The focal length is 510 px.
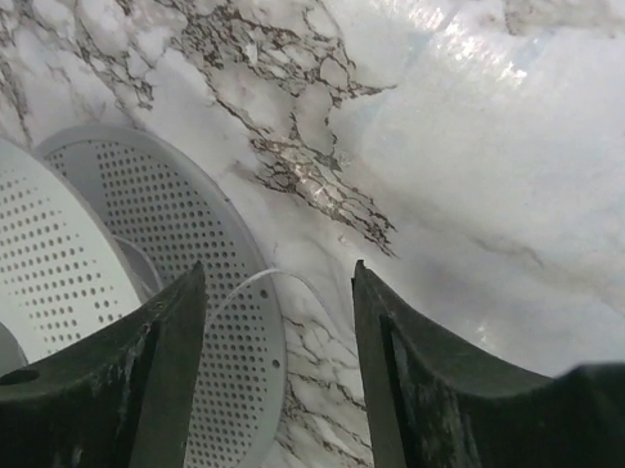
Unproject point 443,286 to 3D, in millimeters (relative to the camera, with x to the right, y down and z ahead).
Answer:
(45, 18, 176)

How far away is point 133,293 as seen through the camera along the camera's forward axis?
151 mm

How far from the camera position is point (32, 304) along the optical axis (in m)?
0.176

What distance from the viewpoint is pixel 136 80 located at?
219 millimetres

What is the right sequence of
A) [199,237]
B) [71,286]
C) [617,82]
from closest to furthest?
[617,82], [71,286], [199,237]

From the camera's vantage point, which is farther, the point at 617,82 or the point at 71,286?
the point at 71,286

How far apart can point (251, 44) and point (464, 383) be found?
0.522 feet

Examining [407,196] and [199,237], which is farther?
[199,237]

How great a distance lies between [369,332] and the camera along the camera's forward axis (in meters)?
0.114

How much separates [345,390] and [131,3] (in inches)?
7.33

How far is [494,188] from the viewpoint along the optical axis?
0.531 feet

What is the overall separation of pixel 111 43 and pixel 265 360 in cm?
15.8

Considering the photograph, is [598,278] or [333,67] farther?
[333,67]

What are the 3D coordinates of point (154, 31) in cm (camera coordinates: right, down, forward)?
(-6.7, -8.6, 20.9)

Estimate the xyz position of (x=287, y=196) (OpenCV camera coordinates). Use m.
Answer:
(-0.010, -0.015, 0.197)

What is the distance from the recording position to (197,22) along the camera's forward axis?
0.199 metres

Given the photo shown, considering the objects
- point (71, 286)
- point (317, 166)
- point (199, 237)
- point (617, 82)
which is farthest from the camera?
point (199, 237)

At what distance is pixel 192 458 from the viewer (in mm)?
253

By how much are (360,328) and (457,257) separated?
5.4 cm

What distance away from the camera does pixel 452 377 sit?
2.88 inches

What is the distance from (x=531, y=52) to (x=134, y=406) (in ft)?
0.464

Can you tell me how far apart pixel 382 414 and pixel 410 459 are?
25mm

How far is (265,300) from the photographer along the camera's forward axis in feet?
0.694
